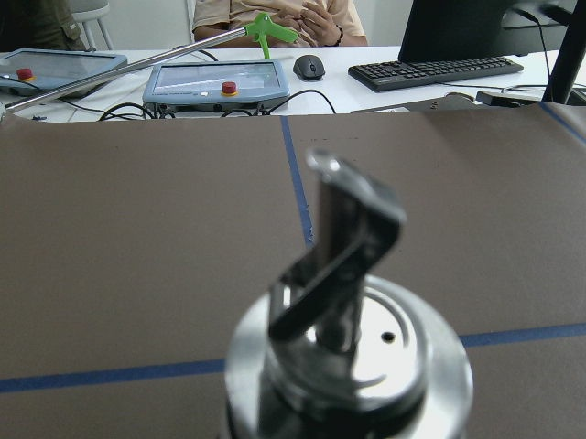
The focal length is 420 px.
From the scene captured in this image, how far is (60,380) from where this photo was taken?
0.278 metres

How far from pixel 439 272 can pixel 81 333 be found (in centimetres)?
28.9

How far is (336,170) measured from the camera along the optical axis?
0.485 ft

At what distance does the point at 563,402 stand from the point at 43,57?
1200 millimetres

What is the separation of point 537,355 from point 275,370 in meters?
0.228

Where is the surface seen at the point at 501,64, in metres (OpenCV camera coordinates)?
(0.535, -0.398, 1.093)

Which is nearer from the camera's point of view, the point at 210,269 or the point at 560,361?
the point at 560,361

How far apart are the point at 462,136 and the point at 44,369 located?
0.537 metres

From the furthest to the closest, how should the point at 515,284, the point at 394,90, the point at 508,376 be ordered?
the point at 394,90, the point at 515,284, the point at 508,376

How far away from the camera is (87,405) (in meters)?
0.265

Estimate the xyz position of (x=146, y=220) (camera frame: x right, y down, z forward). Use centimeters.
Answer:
(-14.5, 0.3, 41.4)

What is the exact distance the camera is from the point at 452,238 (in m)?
0.404

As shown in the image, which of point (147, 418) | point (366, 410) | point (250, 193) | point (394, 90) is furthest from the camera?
point (394, 90)

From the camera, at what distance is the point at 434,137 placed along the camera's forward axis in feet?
1.873

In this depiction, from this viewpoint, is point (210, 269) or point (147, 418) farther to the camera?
point (210, 269)

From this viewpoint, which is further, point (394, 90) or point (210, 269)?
point (394, 90)

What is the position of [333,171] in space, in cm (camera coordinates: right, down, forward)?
(1.4, -1.6, 14.7)

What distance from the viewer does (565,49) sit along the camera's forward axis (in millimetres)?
701

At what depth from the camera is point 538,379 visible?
0.943ft

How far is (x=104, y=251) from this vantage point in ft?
1.238

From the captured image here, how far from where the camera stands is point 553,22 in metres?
0.747

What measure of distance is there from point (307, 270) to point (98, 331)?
0.697ft

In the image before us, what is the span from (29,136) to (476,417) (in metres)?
0.580
